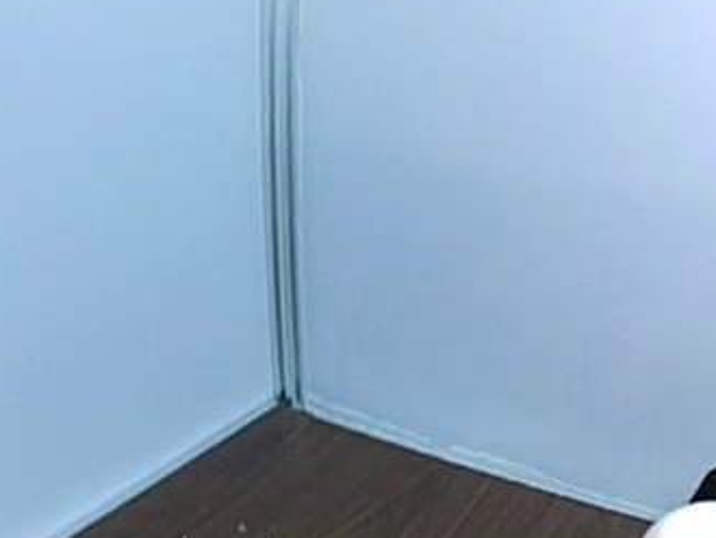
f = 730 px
- Distance between pixel (274, 252) and pixel (359, 207) please
Use centimeters. Answer in JSON.
- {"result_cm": 13}
- what is distance of pixel (541, 502) to the camera
Use centimeters. Answer in JSON.
- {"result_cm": 70}
- How far is pixel (235, 144) located from pixel (126, 252)? Use centimeters. Answer in JSON.
- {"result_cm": 19}
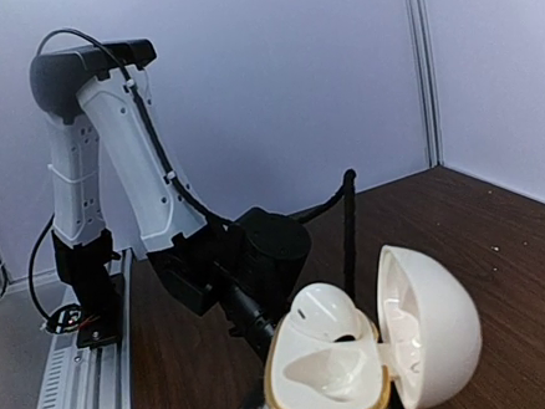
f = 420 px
- Distance between pixel (60, 395) and pixel (198, 75) please
Use centimeters. Answer in JSON.
- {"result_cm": 59}
- what is distance of pixel (339, 204) to the camera
Use centimeters. Answer in JSON.
- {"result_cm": 83}
- How far is pixel (509, 47) located from pixel (70, 91)? Use centimeters. Answer in JSON.
- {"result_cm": 70}
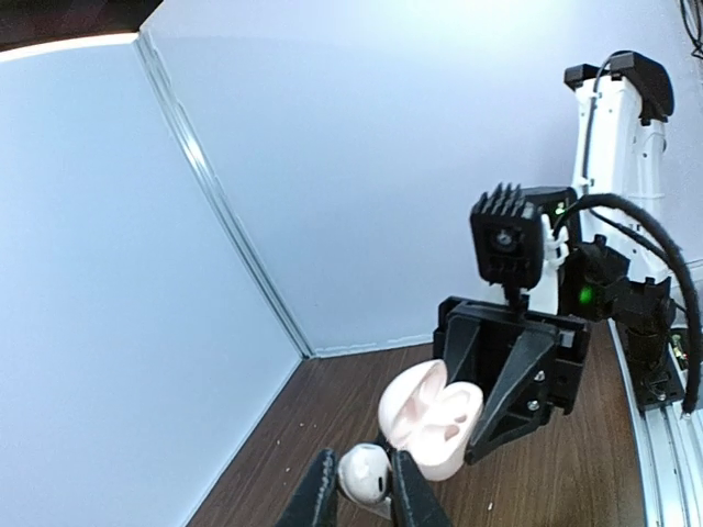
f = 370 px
- Distance between pixel (435, 73) and pixel (320, 416) please
Use centimeters. Answer in JSON.
- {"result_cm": 66}
- what is distance of pixel (320, 416) to the camera
Use centimeters. Answer in JSON.
- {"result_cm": 68}
- How far is pixel (272, 416) located from pixel (287, 363)? Use centimeters. Answer in JSON.
- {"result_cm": 18}
